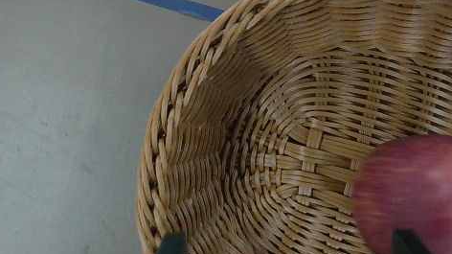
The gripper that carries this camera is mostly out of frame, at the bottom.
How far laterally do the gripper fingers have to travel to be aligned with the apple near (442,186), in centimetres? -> Should be 8.0 cm right.
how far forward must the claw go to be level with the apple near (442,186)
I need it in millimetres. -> I'd say 58 mm.
